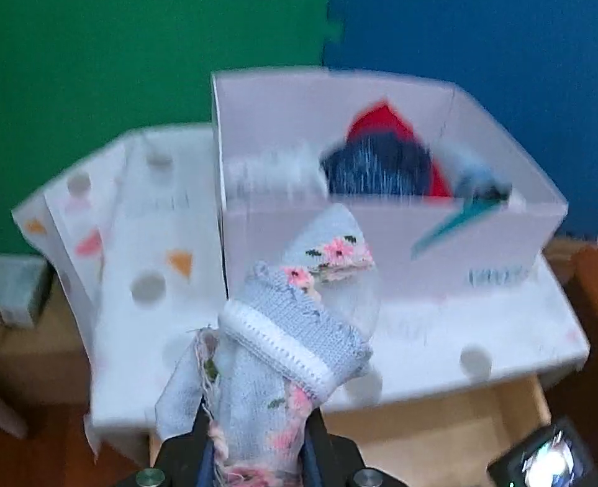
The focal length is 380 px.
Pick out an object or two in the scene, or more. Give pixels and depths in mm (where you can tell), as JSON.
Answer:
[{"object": "pale blue knitted garment", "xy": [274, 371]}, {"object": "open wooden drawer", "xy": [438, 452], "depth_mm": 353}, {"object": "white box", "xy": [389, 241], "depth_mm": 257}, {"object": "green mat", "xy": [109, 29], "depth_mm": 376}]

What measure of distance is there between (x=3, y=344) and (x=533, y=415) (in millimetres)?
746

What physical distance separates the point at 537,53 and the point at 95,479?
41.42 inches

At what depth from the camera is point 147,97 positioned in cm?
45.7

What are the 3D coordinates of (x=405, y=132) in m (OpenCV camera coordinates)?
(0.094, -0.098, 0.316)

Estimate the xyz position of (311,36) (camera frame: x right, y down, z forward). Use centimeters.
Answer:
(2.2, -27.1, 44.7)

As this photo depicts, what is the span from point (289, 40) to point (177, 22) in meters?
0.140

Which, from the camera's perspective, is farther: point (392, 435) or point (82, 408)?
point (82, 408)

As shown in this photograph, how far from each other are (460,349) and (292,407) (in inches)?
9.50

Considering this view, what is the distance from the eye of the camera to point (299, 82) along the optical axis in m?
0.385

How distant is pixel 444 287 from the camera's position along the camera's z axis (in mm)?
316

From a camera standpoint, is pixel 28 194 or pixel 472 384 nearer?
pixel 472 384

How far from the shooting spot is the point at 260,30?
42.9 cm

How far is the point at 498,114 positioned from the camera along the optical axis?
558 mm

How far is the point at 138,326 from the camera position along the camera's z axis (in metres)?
0.274

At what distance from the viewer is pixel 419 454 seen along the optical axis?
0.350 metres

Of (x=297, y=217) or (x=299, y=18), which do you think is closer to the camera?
(x=297, y=217)

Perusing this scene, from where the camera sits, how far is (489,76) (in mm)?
507
